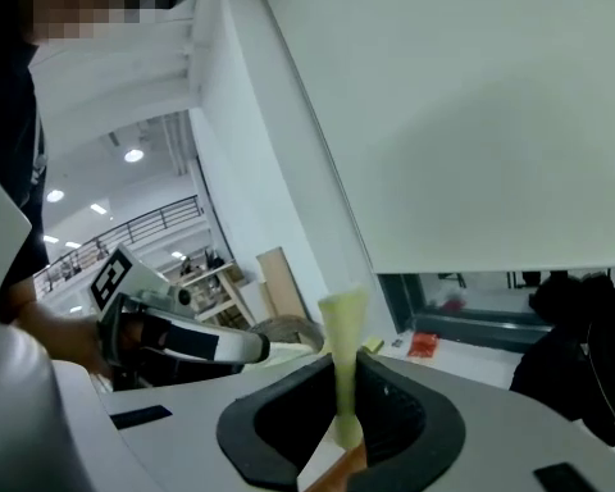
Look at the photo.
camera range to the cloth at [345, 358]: 91 mm
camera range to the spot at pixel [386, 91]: 432 mm
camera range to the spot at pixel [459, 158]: 341 mm
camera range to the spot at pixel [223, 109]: 1030 mm
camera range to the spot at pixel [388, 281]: 787 mm
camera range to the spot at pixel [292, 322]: 915 mm
